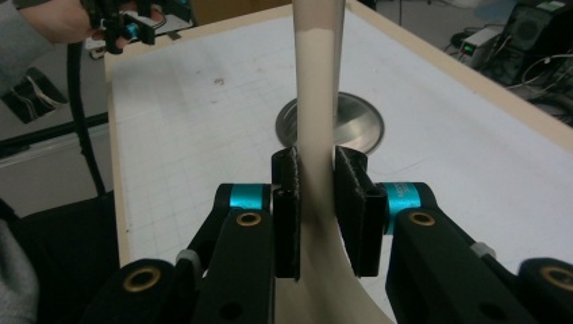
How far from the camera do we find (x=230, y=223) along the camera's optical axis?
2.51 inches

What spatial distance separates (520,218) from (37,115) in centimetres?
198.1

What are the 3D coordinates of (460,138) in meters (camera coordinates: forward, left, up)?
(0.378, -0.225, 0.030)

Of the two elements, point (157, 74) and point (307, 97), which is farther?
point (157, 74)

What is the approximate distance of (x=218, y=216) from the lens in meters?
0.07

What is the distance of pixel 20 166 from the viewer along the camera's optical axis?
4.325ft

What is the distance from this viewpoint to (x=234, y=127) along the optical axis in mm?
415

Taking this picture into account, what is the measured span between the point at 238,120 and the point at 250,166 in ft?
0.30

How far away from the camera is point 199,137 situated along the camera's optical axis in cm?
40.6

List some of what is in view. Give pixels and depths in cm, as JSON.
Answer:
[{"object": "spatula", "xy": [315, 101], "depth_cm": 9.5}]

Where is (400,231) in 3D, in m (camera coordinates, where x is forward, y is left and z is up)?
(0.063, -0.025, -0.015)

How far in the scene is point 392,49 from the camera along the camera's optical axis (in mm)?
533

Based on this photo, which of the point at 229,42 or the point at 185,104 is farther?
the point at 229,42

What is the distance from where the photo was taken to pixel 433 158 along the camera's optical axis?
0.36 m

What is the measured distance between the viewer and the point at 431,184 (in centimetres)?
33.3

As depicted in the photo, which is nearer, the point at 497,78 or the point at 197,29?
the point at 197,29

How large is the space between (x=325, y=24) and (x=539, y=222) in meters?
0.33

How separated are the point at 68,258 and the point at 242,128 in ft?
0.95
